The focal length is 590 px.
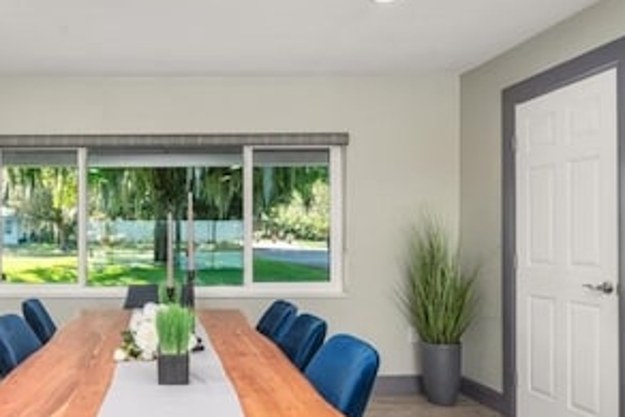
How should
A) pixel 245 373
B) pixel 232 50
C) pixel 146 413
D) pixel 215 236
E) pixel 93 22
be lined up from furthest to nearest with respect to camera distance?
pixel 215 236, pixel 232 50, pixel 93 22, pixel 245 373, pixel 146 413

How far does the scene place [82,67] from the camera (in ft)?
13.2

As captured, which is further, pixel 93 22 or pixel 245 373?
pixel 93 22

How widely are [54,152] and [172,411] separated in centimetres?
341

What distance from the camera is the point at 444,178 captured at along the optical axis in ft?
16.2

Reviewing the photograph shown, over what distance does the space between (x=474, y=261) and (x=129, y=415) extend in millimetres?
3686

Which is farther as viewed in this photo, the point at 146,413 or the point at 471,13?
the point at 471,13

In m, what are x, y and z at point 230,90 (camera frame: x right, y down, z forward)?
(-0.66, -0.90, 4.56)

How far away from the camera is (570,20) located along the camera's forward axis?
3.85m

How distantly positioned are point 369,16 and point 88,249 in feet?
8.62

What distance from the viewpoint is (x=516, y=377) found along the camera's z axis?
13.8 feet

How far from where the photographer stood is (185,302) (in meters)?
2.77

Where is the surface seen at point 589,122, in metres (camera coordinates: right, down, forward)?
(1.45, -0.45, 3.72)

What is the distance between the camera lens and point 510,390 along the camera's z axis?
425 centimetres

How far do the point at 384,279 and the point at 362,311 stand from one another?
30 cm

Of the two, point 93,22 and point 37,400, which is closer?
point 37,400

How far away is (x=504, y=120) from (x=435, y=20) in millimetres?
1086

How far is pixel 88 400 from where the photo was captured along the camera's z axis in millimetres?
1487

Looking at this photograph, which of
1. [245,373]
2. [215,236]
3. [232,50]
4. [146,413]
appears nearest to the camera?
[146,413]

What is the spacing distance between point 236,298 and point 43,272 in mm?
1545

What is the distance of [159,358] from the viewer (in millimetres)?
1731

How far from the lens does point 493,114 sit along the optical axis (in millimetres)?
4567

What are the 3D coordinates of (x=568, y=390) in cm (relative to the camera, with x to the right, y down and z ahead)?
(141, 106, 379)
